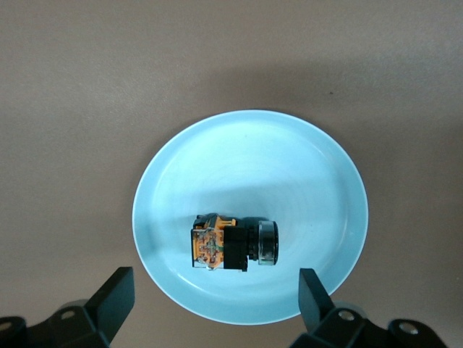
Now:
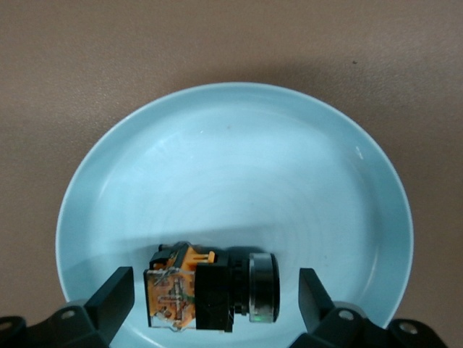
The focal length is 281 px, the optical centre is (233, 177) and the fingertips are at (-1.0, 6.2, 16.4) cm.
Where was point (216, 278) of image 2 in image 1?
[237, 235]
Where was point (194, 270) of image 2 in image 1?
[223, 230]
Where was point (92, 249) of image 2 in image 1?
[152, 218]
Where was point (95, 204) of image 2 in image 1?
[155, 187]
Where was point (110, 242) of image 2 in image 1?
[164, 213]
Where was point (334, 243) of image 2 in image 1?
[317, 214]
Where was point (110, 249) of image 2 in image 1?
[163, 217]
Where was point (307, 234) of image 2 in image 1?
[298, 208]
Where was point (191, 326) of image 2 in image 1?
[220, 267]
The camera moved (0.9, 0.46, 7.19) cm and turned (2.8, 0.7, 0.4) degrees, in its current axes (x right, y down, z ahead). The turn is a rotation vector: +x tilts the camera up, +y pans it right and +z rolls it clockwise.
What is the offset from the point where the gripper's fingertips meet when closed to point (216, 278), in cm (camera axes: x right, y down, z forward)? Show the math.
Same point in image 1: (237, 235)
Lens distortion: small
Corrected for the turn = (237, 235) rotated by (-2.8, -0.7, -0.4) degrees = (234, 249)
Shift in y = 249 − 278 = -29 px
Pixels from centre = 249 − 177 = 72 px
Depth = (focal length × move down − pixels from centre × move ahead) ÷ shift = (281 × 0.46 − 72 × 7.19) ÷ (-29) = (129.26 − 517.68) ÷ (-29) = -388.42 ÷ (-29) = 13.4 cm
Right of the camera = (x − centre x) × depth ÷ focal length = (216 − 233) × 13.4 ÷ 281 = -0.8 cm
Down from the camera = (y − centre y) × depth ÷ focal length = (278 − 177) × 13.4 ÷ 281 = 4.8 cm
From the fingertips = (right, down, depth) − fingertips = (-0.8, 4.8, 13.4) − (-1.0, 6.2, 16.4) = (0.2, -1.4, -3.0) cm
Between the fingers? maybe
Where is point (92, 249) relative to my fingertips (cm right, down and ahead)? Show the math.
Same point in image 1: (152, 218)
Lens distortion: small
Corrected for the turn = (152, 218) rotated by (-2.8, -0.7, -0.4) degrees = (148, 233)
Shift in x = 148 − 92 = 56 px
Pixels from centre = 148 − 233 = -85 px
Depth = (focal length × move right − pixels from centre × move ahead) ÷ shift = (281 × 0.9 − (-85) × 7.19) ÷ 56 = (252.9 − (-611.15)) ÷ 56 = 864.05 ÷ 56 = 15.4 cm
Right of the camera = (x − centre x) × depth ÷ focal length = (92 − 233) × 15.4 ÷ 281 = -7.7 cm
Down from the camera = (y − centre y) × depth ÷ focal length = (249 − 177) × 15.4 ÷ 281 = 3.9 cm
From the fingertips = (right, down, depth) − fingertips = (-7.7, 3.9, 15.4) − (-1.0, 6.2, 16.4) = (-6.7, -2.3, -1.0) cm
Between the fingers? no
